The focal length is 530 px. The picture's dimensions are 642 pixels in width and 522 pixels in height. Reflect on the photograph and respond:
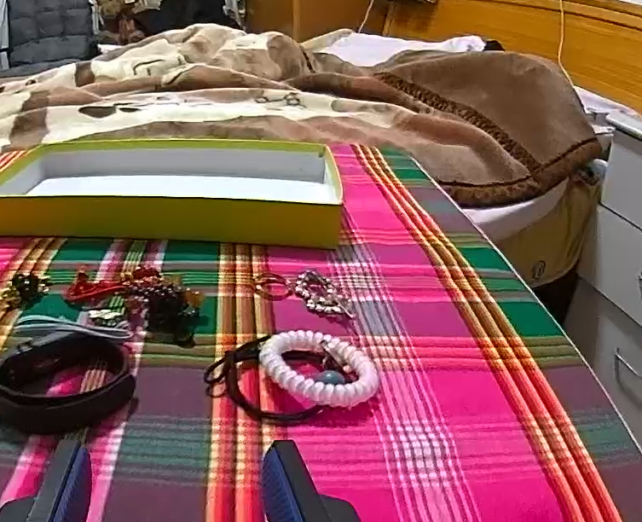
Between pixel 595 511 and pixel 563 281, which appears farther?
pixel 563 281

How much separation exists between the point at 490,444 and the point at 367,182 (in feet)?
1.082

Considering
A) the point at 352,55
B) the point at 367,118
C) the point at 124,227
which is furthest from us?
the point at 352,55

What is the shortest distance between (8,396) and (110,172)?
334mm

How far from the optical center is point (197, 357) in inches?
9.69

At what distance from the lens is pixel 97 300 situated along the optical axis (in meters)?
0.282

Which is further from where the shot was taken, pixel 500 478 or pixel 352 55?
pixel 352 55

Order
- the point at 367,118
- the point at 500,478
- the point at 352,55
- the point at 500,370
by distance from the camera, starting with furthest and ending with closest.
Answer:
1. the point at 352,55
2. the point at 367,118
3. the point at 500,370
4. the point at 500,478

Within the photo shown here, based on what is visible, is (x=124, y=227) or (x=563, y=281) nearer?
(x=124, y=227)

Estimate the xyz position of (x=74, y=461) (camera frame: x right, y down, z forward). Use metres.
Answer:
(-0.051, 0.043, 0.096)

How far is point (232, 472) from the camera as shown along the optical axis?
0.609 ft

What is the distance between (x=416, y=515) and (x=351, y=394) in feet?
0.200

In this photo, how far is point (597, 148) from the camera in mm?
875

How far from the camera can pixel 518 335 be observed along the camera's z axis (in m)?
0.295

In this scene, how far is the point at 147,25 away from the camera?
229.1 centimetres

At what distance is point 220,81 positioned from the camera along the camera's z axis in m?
1.227

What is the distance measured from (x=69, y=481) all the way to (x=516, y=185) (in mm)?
844

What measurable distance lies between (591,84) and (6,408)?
1468 mm

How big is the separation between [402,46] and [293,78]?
1.876 feet

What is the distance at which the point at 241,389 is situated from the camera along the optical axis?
0.756 feet

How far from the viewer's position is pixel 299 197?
447 mm

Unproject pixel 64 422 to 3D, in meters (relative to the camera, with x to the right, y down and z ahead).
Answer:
(-0.102, 0.065, 0.187)

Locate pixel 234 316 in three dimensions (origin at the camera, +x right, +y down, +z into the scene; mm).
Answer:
(-47, 30, 280)
